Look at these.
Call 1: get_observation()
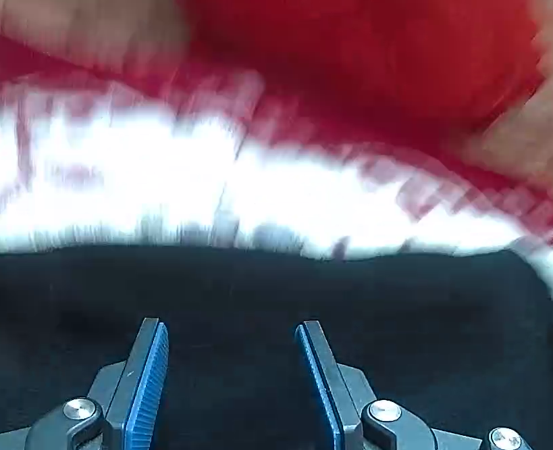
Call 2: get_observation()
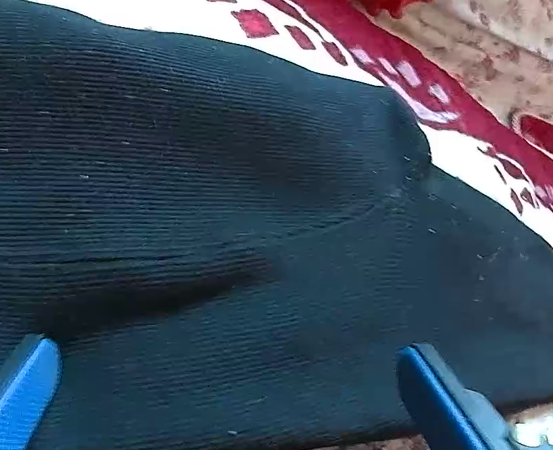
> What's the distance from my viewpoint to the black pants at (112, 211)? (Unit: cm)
That's 11.1 cm.
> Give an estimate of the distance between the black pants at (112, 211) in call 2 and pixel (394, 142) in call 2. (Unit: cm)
Somewhere around 12.4 cm.
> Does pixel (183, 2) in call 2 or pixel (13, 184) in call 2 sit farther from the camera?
Probably pixel (183, 2) in call 2.
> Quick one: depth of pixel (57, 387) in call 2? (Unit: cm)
It's roughly 9.2 cm from the lens.
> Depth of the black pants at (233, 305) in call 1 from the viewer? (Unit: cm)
15.2 cm from the camera.
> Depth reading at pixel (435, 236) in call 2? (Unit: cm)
Roughly 17.9 cm.
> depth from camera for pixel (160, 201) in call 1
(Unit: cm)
Somewhere near 21.0 cm.
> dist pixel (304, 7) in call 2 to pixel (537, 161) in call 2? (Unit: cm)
roughly 34.9 cm
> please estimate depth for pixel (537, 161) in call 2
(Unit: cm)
That's 43.1 cm.
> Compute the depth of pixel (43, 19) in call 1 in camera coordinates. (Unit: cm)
Its depth is about 38.6 cm.
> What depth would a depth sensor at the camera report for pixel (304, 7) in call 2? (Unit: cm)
Roughly 26.5 cm from the viewpoint.
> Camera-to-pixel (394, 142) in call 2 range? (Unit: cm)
17.9 cm from the camera.
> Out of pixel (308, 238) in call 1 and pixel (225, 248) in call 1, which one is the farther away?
It's pixel (308, 238) in call 1.
